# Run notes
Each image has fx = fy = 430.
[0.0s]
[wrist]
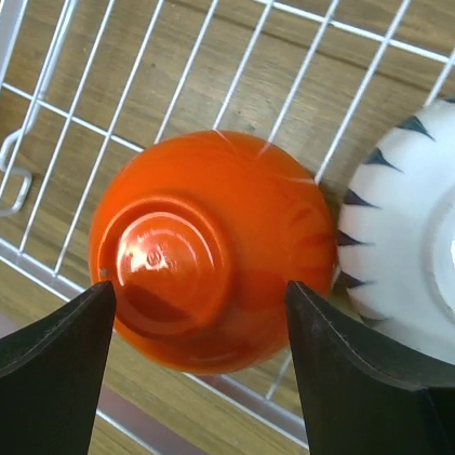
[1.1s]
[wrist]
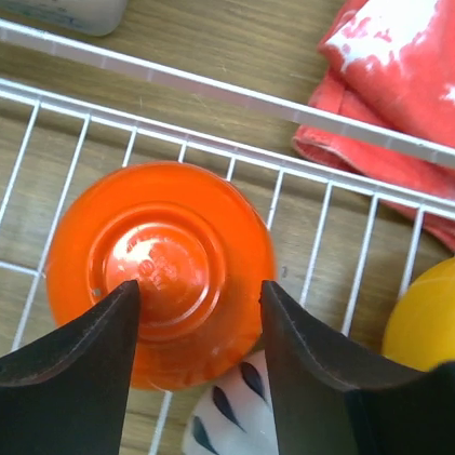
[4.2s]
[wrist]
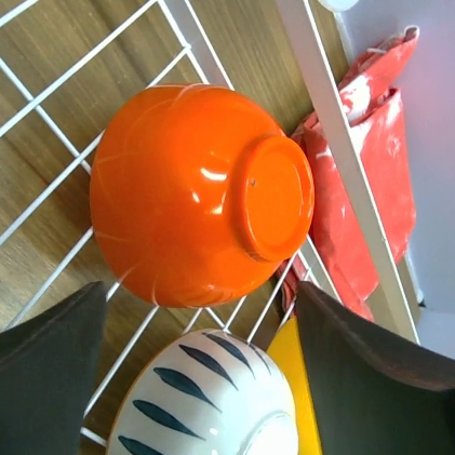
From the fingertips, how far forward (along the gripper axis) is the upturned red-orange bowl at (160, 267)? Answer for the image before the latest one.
10 millimetres

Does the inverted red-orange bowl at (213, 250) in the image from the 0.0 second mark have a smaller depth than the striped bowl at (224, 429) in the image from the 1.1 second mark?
yes

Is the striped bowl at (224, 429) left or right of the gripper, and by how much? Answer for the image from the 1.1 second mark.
right: 9 millimetres

